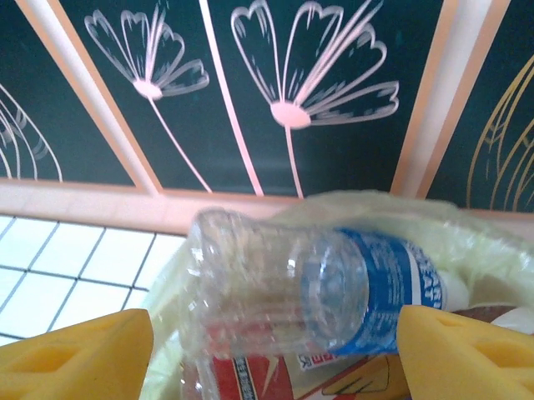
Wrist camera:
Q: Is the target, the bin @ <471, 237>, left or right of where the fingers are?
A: right
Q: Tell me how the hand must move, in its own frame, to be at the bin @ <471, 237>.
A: 10.5 cm to the right, 2.0 cm down, 7.8 cm forward
